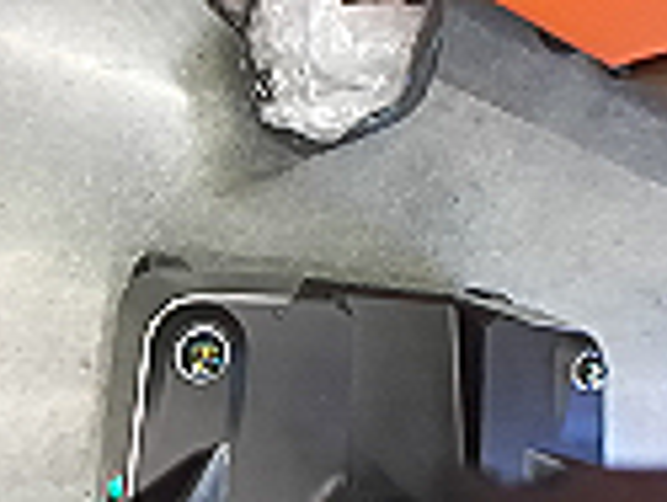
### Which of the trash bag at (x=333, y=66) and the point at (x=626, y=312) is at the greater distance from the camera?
the point at (x=626, y=312)

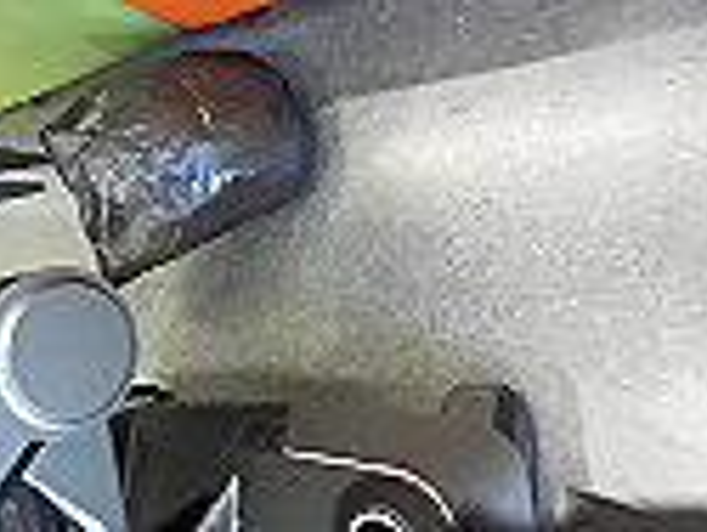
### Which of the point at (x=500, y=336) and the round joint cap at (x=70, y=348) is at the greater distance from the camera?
the point at (x=500, y=336)

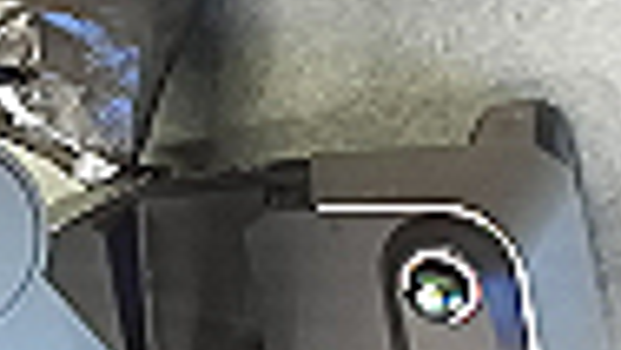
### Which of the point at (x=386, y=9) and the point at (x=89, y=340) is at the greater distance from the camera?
the point at (x=386, y=9)

